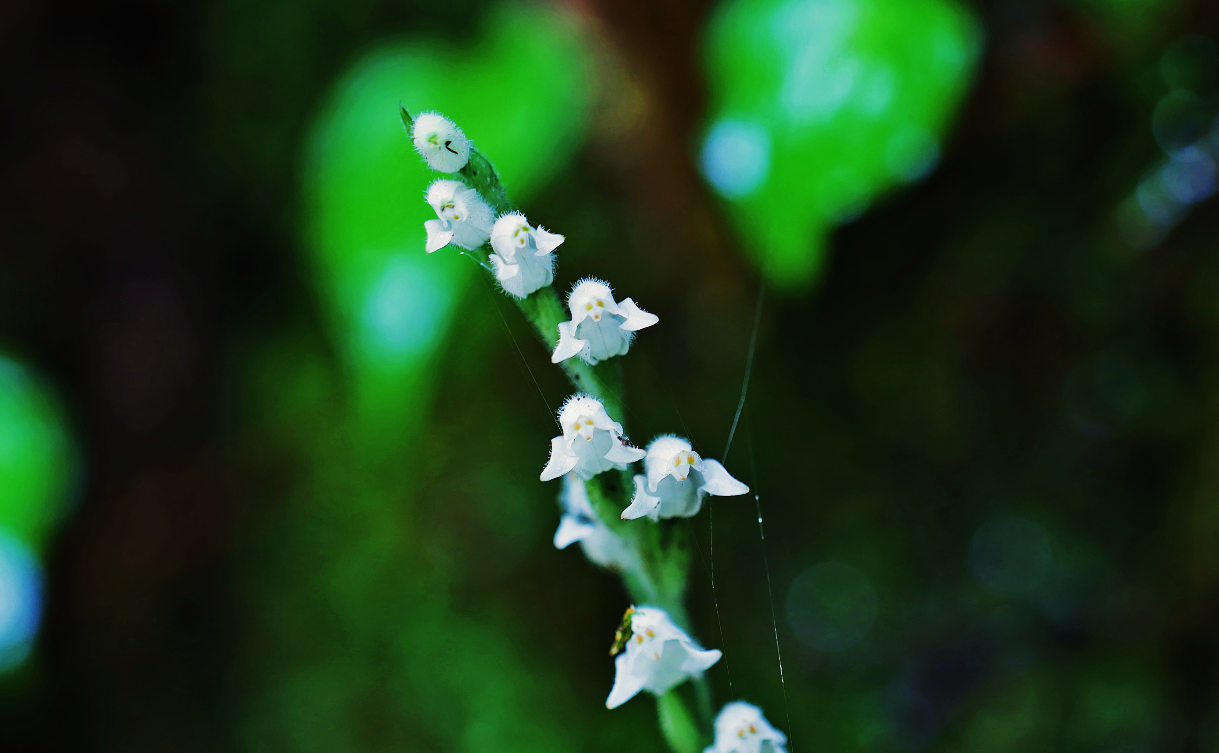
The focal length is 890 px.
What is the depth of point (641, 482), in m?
0.044
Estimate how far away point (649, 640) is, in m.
0.046
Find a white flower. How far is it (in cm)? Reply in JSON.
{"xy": [678, 481], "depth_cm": 4.5}
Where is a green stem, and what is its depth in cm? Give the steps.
Position in the image: (611, 488)
Edges: (406, 112), (699, 751)
Apparent span = sqrt((699 - 406)^2 + (751 - 112)^2) = 703 px
Actual span ≈ 3.8 cm
Distance = focal length * actual span / apparent span = 890 * 3.8 / 703 = 4.8 cm
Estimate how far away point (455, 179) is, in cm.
4.5
